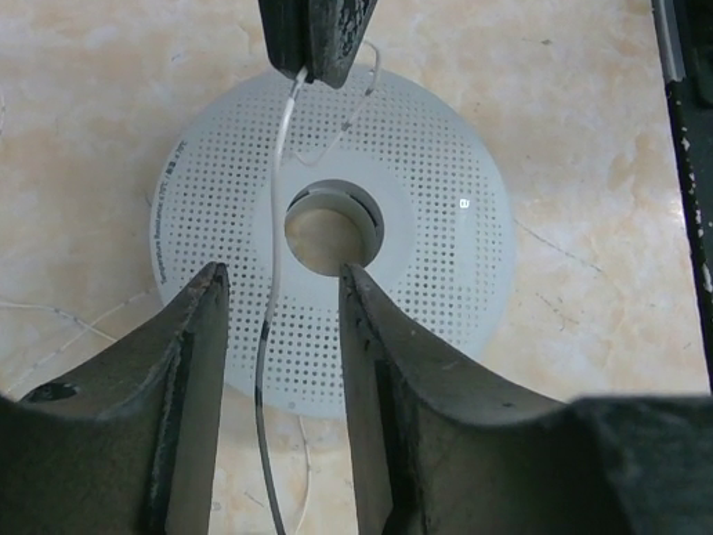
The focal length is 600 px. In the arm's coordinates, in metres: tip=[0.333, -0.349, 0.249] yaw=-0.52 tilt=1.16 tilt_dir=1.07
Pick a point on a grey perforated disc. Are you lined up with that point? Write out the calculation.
Grey perforated disc: at (409, 158)
Spot straight below the gripper: (297, 334)
Offset right in the picture ~ 0.063 m
Offset up in the picture ~ 0.097 m
Picture right, in the arm's axes = (cos(yaw), sin(yaw)) = (cos(-0.52), sin(-0.52)) = (0.868, -0.497)
Picture up, in the arm's axes = (-sin(yaw), cos(yaw)) = (0.497, 0.868)
Move = offset right * picture right + offset up * picture up = 0.063 * (0.868, -0.497) + 0.097 * (0.497, 0.868) = (0.103, 0.053) m
Target = tip + move = (0.333, -0.349) + (0.103, 0.053) = (0.436, -0.296) m
Distance to move = sqrt(0.103**2 + 0.053**2) = 0.116 m
Lined up (within 0.02 m)? 0.116 >= 0.02, so no
